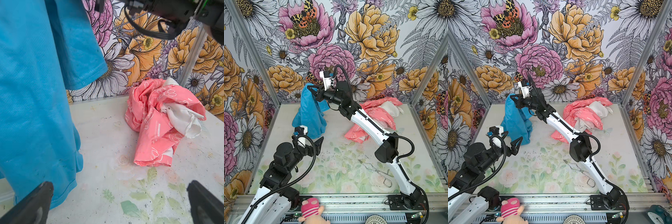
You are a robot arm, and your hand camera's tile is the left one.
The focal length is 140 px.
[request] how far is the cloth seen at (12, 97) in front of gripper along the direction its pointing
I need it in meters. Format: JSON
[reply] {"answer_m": 0.093}
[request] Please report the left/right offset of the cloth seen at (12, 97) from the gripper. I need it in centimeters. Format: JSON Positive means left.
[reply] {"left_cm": 12.5}
